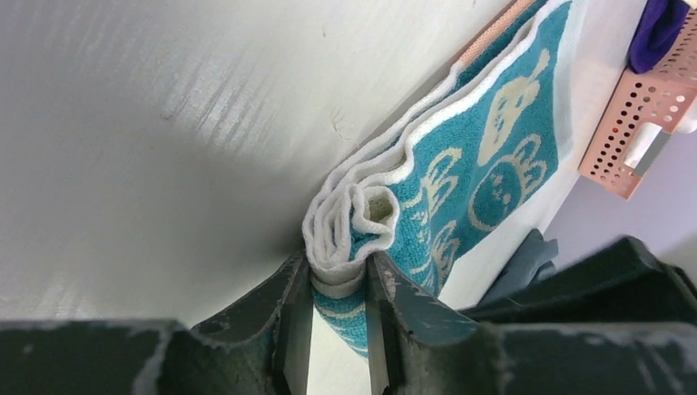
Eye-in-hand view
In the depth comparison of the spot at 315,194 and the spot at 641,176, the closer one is the spot at 315,194.
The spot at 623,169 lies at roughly 0.578 m from the camera.
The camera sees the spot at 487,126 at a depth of 0.191 m.
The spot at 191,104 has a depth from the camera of 0.086 m.
